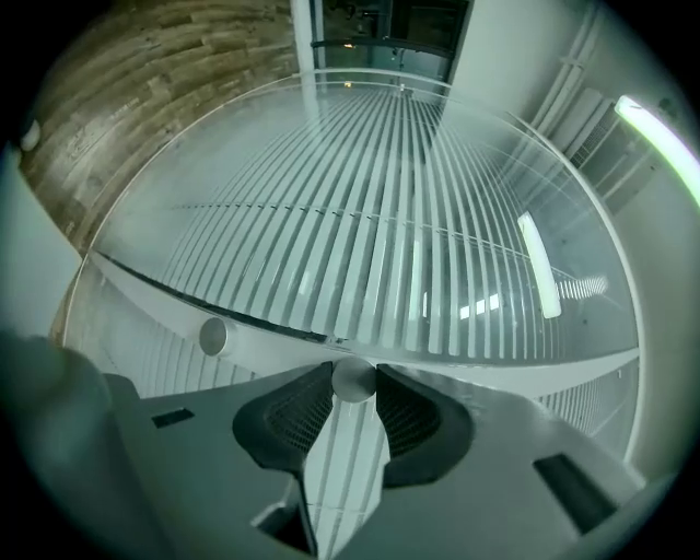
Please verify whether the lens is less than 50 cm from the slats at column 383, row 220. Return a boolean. true
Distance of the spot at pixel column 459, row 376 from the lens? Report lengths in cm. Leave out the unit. 10.1
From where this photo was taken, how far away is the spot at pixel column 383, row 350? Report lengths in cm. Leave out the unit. 14.2
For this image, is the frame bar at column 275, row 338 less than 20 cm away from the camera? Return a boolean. true
